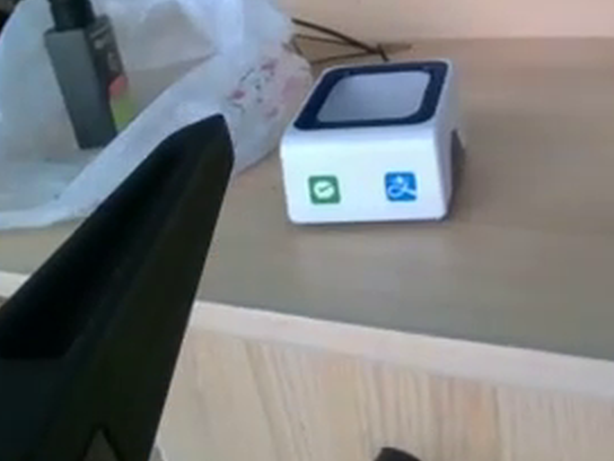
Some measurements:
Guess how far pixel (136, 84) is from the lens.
~771 mm.
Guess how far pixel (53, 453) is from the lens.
~74 mm.
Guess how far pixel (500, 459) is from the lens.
~345 mm.
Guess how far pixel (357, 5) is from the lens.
~857 mm.
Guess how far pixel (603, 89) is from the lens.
~571 mm.
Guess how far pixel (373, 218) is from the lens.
~435 mm.
